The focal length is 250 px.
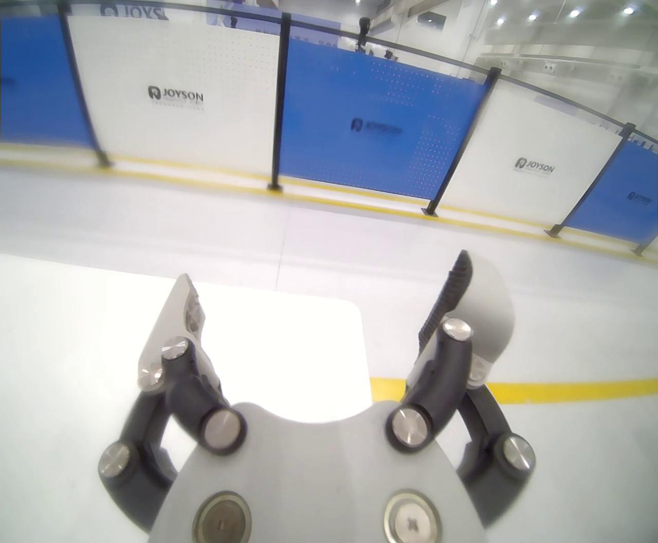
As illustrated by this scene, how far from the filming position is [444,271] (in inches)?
64.86

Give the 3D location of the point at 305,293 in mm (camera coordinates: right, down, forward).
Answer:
(-95, 164, 1323)

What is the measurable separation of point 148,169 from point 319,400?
241.9 centimetres

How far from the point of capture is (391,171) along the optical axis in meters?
2.101

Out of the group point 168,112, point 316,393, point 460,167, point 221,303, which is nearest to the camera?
point 316,393

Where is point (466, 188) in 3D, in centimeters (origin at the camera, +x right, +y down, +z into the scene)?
(131.3, -67.3, 220.8)

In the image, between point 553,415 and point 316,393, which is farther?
point 553,415

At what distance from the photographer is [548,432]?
0.970 m

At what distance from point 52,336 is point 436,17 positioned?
2.458m

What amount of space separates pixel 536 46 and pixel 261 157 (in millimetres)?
2276

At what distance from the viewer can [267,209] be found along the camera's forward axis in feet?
6.112

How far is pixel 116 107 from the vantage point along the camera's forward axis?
179.2 centimetres

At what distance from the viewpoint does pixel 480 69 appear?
1.657 m

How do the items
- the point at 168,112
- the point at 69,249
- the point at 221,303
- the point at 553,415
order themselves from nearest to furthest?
the point at 221,303, the point at 553,415, the point at 69,249, the point at 168,112

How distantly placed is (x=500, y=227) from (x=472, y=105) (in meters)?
1.135

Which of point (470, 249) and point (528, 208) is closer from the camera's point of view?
point (470, 249)

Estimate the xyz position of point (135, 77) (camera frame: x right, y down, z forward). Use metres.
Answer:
(-1.339, -1.333, 1.666)

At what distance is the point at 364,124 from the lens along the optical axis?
1.867m

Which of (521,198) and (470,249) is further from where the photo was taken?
(521,198)

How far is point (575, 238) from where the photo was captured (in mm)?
2391

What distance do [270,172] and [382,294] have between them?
1.433 meters

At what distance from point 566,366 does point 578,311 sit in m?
0.586

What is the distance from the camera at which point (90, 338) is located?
0.357m
